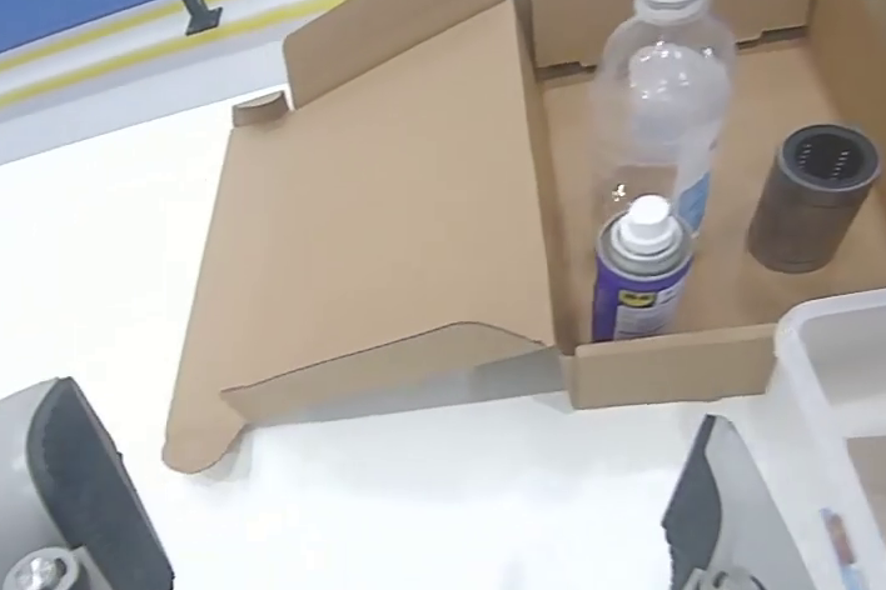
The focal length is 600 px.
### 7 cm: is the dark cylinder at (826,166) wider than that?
Nope

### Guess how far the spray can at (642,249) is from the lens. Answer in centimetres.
Roughly 27.3 cm from the viewpoint.

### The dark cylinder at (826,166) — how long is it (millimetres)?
83 mm or so.

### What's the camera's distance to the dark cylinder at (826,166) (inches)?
12.7 in or so.

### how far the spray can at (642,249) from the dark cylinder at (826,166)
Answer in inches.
Roughly 5.9 in in a straight line.

